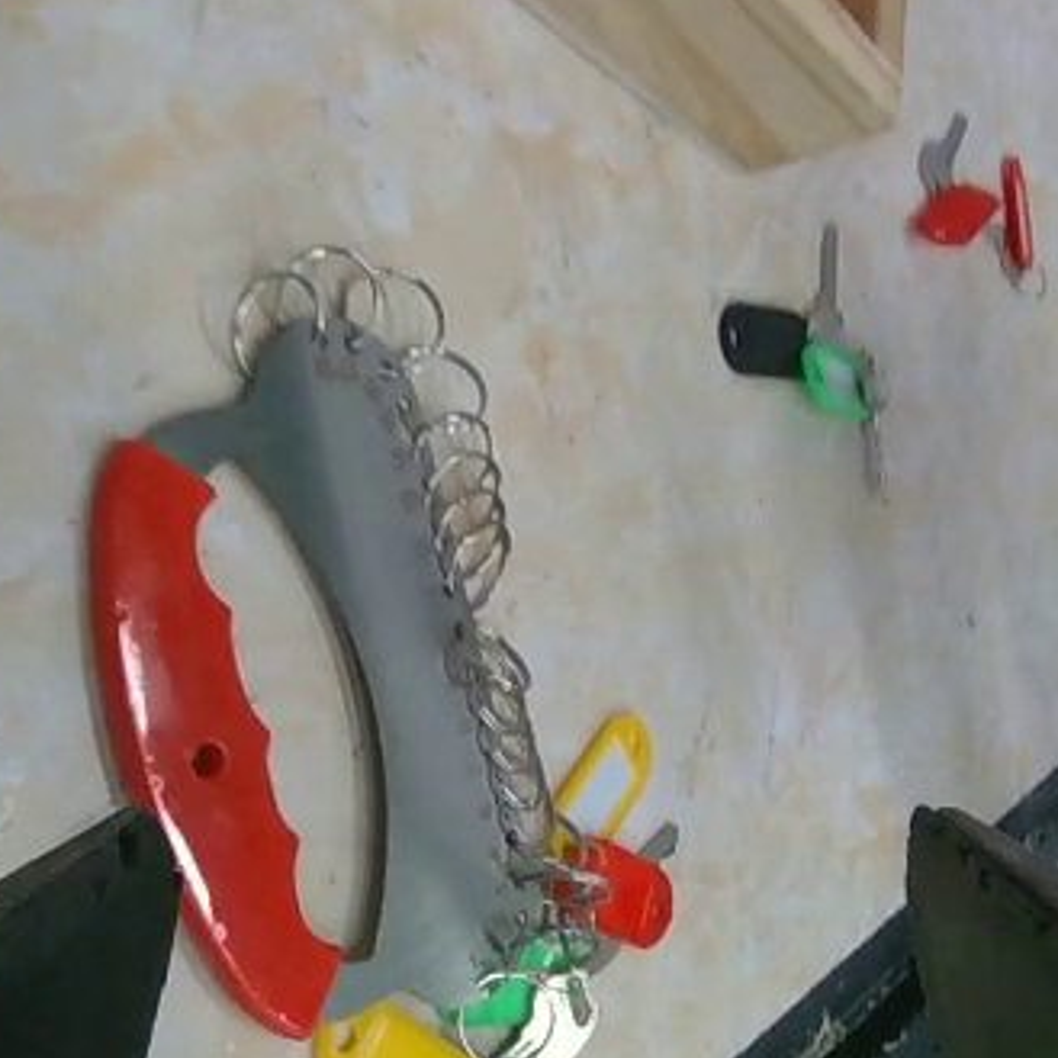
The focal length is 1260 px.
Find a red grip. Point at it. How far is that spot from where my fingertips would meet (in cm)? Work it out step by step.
Where the fingertips would meet: at (542, 842), depth ≈ 14.9 cm
Red grip: at (178, 712), depth ≈ 22.5 cm
Ahead = object depth - fingertip depth = 22.5 - 14.9 = 7.6 cm
Right of the fingertips ≈ -6.5 cm
Down from the fingertips ≈ -1.3 cm
Distance = √(ahead² + right² + down²) = √(7.6² + (-6.5)² + (-1.3)²) = 10.1 cm
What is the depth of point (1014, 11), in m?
0.543
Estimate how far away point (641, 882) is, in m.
0.331
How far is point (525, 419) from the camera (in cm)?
30.5
